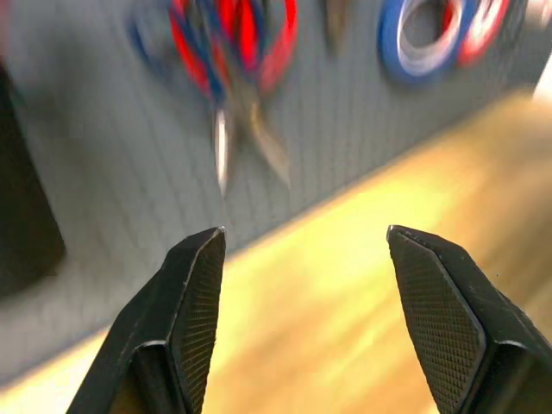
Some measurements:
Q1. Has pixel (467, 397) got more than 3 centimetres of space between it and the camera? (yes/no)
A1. yes

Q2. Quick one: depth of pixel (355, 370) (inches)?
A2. 11.8 inches

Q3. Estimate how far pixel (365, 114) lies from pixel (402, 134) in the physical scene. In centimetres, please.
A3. 9.9 centimetres

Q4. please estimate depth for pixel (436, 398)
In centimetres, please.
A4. 7.6 centimetres

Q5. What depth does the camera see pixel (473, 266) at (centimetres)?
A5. 7.3 centimetres

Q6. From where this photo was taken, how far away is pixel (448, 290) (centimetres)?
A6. 7.0 centimetres

